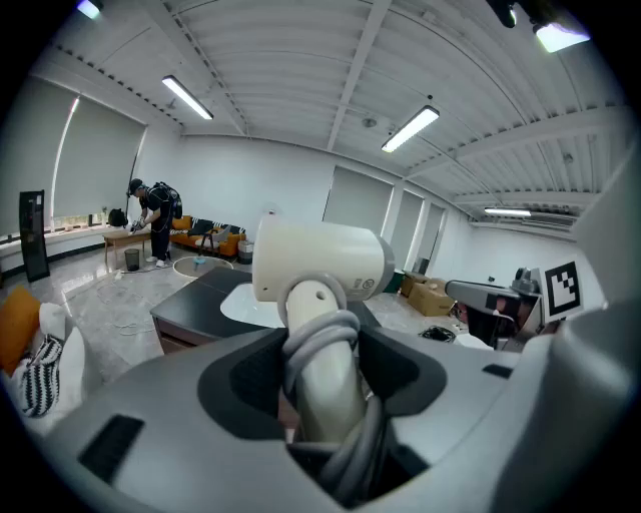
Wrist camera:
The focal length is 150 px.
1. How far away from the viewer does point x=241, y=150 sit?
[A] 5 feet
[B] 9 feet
B
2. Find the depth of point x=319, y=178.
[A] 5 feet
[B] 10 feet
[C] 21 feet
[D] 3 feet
B
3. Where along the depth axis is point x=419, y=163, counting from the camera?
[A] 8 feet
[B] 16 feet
A
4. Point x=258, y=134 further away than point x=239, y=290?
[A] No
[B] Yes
B
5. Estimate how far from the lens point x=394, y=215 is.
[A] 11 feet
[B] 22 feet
A
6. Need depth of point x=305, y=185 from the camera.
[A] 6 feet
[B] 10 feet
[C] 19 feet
B
